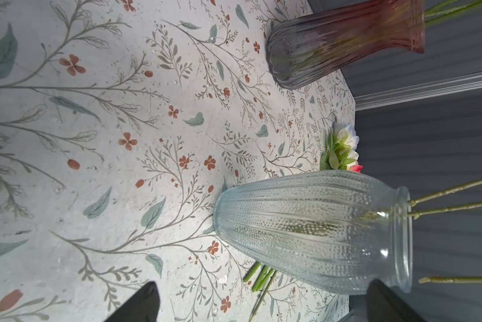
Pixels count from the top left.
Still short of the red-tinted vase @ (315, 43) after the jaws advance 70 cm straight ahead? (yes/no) No.
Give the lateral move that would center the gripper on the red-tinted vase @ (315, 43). It comes to 8.4 cm to the right.
